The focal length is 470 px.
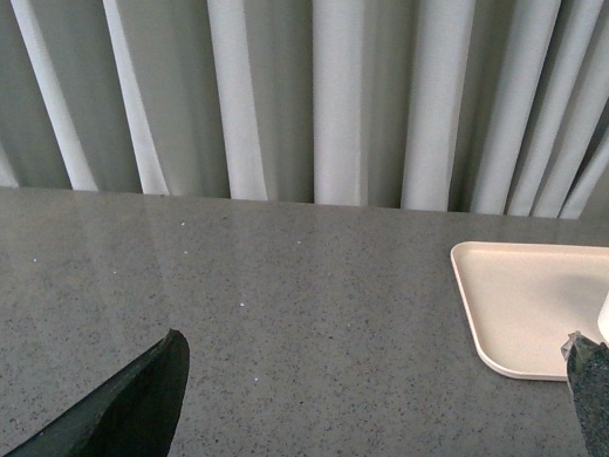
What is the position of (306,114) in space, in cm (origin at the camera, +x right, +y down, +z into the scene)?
(0.3, -15.9, 66.4)

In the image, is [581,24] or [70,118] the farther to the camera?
[70,118]

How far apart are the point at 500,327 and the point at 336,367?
0.571 ft

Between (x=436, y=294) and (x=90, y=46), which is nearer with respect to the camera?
(x=436, y=294)

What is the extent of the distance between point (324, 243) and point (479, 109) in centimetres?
27.7

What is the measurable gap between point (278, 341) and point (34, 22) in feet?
1.641

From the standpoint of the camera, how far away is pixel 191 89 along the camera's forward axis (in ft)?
2.193

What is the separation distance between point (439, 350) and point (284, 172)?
14.94 inches

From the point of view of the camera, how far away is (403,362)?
0.411 metres

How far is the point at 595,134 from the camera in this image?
60.5 centimetres

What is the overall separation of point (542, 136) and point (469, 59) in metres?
0.140

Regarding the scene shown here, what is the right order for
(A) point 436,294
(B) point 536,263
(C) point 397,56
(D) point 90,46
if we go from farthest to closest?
(D) point 90,46
(C) point 397,56
(B) point 536,263
(A) point 436,294

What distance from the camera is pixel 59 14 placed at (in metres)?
0.616

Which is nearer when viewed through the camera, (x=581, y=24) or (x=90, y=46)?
(x=581, y=24)

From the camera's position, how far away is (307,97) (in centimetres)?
65.1

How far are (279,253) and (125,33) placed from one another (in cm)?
32.2

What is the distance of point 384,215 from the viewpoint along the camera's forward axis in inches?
26.40

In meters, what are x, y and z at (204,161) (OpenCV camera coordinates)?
(-0.153, -0.103, 0.732)

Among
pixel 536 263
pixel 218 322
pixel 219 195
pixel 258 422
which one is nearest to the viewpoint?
pixel 258 422

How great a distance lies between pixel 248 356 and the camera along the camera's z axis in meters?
0.424

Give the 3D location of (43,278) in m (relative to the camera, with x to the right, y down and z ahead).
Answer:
(-0.297, 0.057, 0.546)

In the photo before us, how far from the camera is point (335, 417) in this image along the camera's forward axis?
36.1cm

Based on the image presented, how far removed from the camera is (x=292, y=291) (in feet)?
1.674
